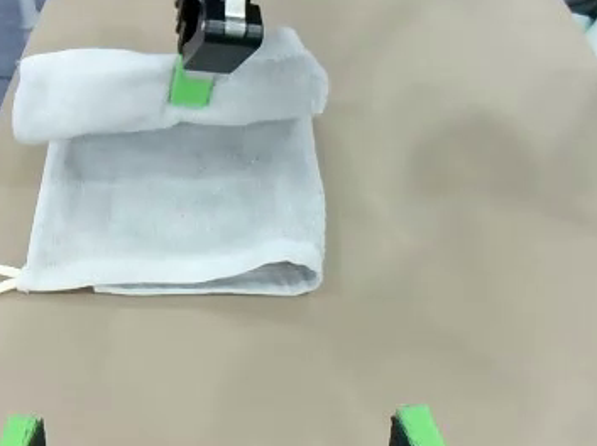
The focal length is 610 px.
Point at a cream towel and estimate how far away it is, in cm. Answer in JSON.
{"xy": [178, 191], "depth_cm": 42.8}
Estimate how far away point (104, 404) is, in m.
0.339
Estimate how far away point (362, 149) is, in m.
0.460
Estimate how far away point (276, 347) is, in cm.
36.4
